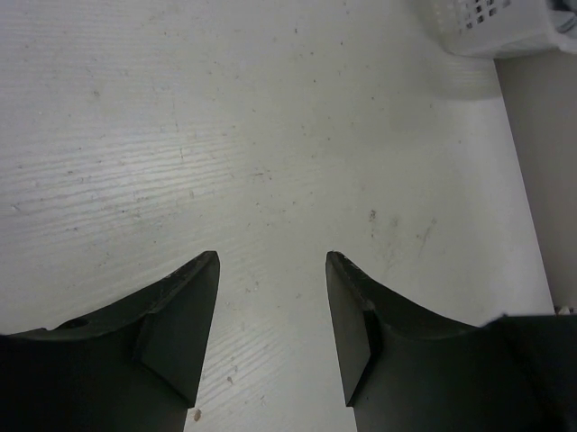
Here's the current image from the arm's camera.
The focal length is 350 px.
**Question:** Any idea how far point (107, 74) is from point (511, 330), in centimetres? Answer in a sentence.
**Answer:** Measured point to point, point (107, 74) and point (511, 330) are 20.5 cm apart.

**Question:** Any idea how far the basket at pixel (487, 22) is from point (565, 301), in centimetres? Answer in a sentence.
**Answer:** distance from the basket at pixel (487, 22) to point (565, 301) is roughly 47.8 cm

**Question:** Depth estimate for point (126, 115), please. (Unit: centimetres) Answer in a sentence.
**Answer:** The estimated depth of point (126, 115) from the camera is 18.5 cm.

